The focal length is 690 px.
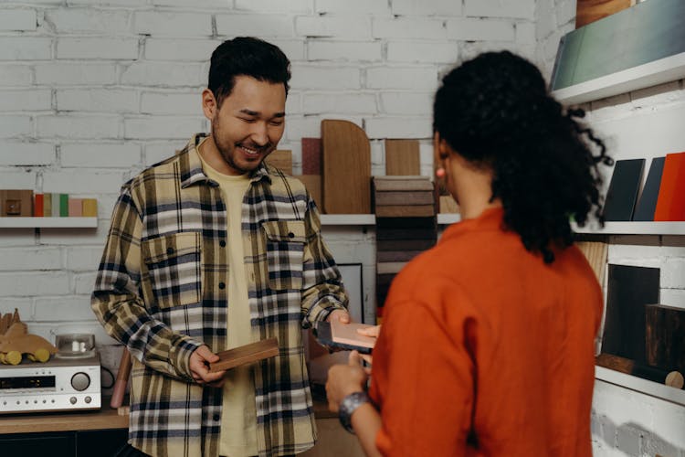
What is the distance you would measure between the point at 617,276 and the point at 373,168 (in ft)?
3.24

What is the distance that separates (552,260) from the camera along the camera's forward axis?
90 centimetres

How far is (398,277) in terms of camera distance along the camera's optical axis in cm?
89

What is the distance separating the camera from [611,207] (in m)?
2.03

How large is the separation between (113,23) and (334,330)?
1636 mm

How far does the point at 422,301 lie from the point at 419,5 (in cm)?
206

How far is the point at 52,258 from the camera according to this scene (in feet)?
8.13

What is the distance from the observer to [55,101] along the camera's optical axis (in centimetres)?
248

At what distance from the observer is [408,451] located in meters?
0.85

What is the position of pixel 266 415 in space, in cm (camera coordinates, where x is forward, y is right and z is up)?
(169, -19, -46)

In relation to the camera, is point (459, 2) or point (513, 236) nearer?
point (513, 236)

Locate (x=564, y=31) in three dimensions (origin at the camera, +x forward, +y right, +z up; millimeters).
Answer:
(2482, 804, 711)

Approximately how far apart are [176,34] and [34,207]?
31.6 inches

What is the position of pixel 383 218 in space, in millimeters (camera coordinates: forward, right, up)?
(2518, 149, 35)

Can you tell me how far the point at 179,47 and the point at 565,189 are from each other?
6.41ft

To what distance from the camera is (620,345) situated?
2018 millimetres

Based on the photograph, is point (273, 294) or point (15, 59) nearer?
point (273, 294)

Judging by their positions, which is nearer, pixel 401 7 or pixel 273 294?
pixel 273 294

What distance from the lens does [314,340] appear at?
2369mm

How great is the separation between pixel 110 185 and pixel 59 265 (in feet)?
1.12

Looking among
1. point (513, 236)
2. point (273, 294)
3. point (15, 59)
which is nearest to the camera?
point (513, 236)

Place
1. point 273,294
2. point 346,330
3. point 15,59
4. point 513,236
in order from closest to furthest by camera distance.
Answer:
point 513,236
point 346,330
point 273,294
point 15,59

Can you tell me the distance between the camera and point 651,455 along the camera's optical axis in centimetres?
197
